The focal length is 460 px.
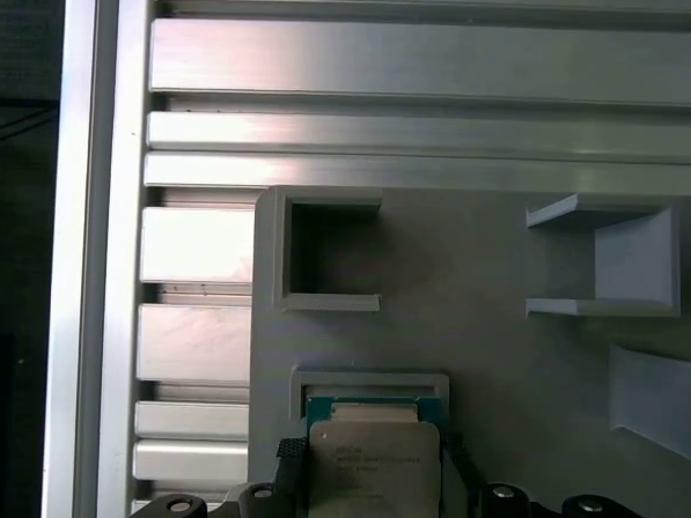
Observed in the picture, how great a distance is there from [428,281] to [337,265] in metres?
0.04

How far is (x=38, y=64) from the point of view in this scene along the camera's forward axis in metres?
1.10

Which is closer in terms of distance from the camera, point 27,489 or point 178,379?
point 178,379

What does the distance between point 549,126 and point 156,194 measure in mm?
167

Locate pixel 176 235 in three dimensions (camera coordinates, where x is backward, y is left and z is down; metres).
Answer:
(-0.189, 0.070, -0.010)

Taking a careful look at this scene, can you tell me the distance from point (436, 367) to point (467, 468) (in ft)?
0.18

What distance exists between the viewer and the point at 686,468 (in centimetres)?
17.6

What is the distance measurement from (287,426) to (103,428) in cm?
7.7

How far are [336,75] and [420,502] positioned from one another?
0.534 feet

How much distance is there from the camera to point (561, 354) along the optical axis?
178 millimetres

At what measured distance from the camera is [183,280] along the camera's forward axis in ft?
0.62

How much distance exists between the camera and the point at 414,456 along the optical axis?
14.2cm

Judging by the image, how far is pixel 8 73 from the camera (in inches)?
43.17

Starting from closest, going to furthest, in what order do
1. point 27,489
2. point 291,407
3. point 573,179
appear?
point 291,407
point 573,179
point 27,489

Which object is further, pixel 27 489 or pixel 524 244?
pixel 27 489

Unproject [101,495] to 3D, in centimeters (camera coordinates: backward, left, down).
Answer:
(-18.3, 9.9, 9.6)

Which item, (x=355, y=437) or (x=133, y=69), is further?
(x=133, y=69)

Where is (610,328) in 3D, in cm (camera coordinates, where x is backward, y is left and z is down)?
(-17.9, -10.4, 2.8)

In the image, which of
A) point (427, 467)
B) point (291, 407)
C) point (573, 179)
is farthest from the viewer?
point (573, 179)

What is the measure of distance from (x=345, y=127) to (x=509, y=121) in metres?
0.07

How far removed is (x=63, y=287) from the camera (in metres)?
0.19

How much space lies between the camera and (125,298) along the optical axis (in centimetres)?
18.8

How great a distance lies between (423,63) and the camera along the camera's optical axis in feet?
0.63
